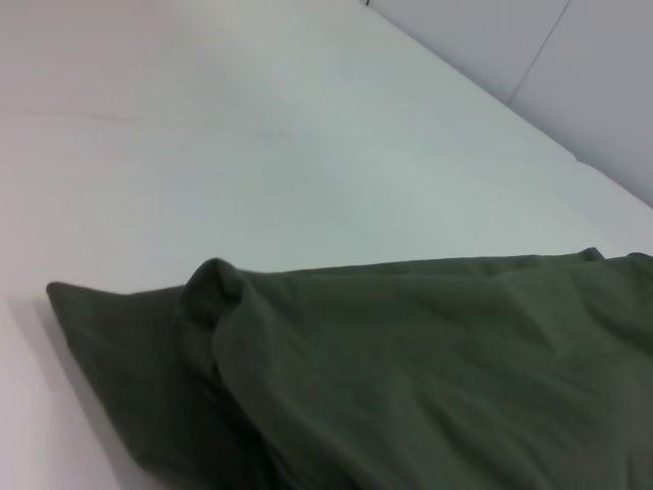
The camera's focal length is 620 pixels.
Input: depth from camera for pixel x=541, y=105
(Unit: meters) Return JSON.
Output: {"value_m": 1.062}
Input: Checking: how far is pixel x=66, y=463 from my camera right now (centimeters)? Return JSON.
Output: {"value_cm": 23.5}
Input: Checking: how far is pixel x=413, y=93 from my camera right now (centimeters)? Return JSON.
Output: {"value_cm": 89.3}
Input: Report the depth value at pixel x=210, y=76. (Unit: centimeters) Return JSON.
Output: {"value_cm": 62.4}
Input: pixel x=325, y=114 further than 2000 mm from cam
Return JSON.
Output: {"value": false}
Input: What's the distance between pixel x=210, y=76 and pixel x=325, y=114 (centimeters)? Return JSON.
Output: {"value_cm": 12.7}
